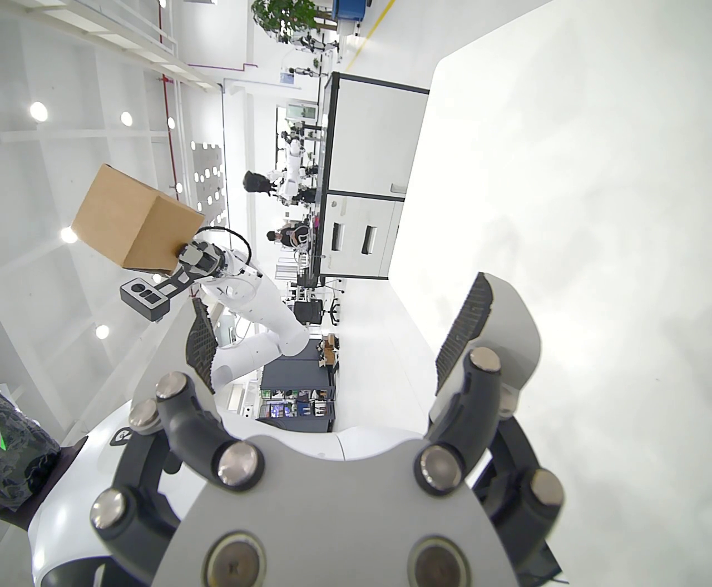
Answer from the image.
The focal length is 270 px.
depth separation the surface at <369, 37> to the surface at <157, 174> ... 2.19 m
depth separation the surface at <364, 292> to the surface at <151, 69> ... 1.66 m
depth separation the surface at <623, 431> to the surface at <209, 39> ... 5.58 m
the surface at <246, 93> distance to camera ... 6.21 m
